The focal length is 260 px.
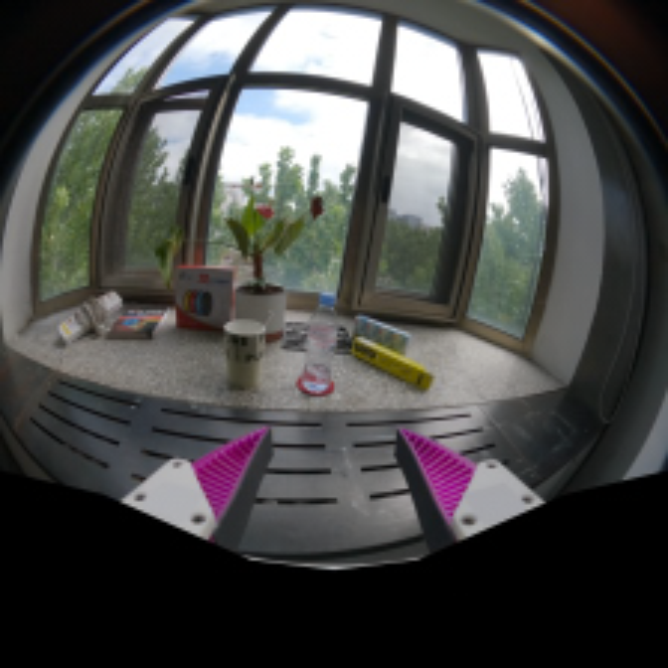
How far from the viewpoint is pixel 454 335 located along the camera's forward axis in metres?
1.182

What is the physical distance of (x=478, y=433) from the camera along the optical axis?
0.493 m

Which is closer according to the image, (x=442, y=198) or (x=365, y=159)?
(x=365, y=159)

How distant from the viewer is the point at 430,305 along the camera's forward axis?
121.5 cm

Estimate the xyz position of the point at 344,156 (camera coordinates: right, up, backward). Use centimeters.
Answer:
(4.5, 79.1, -97.4)

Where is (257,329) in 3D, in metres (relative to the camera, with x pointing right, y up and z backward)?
(-0.166, 0.008, -0.550)

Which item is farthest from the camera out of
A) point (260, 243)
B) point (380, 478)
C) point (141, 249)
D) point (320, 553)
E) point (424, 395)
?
point (141, 249)

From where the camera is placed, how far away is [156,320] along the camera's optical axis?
74.7cm

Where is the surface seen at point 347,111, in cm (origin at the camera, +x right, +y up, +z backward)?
(6.1, 103.6, -88.0)

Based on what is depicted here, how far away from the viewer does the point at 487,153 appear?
0.975 meters

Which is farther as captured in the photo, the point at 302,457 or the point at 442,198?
the point at 442,198

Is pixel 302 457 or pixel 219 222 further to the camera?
pixel 219 222

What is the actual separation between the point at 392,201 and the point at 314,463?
1.097 m

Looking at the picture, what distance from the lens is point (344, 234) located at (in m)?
1.118

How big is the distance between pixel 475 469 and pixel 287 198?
1149 millimetres

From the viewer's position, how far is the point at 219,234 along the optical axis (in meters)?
1.004

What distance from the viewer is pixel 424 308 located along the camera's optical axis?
1217 millimetres

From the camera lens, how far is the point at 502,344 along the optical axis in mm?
1153

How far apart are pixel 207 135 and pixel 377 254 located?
3.016 ft

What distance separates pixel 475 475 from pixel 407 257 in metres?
1.208

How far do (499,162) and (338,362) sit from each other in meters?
1.386

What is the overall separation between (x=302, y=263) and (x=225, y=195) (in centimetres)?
47.9

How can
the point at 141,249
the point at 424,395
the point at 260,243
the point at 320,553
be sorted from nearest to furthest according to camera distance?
the point at 320,553 → the point at 424,395 → the point at 260,243 → the point at 141,249
